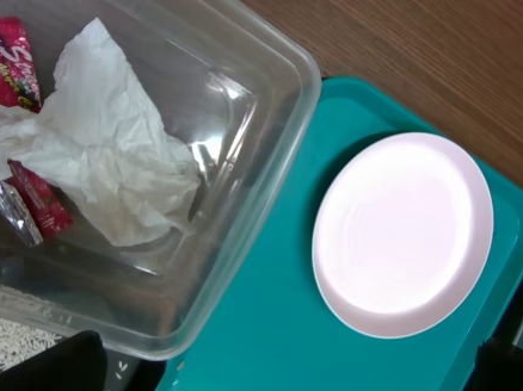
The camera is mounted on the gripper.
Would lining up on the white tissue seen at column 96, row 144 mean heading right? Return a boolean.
False
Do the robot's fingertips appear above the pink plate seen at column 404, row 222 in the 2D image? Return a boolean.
False.
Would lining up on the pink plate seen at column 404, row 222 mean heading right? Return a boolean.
True
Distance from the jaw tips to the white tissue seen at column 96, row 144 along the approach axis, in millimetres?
165 mm.
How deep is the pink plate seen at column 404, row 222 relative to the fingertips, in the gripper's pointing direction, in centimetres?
24.8 cm.
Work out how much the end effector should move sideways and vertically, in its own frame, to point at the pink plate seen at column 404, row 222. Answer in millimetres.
Right by 103 mm, then down by 90 mm.
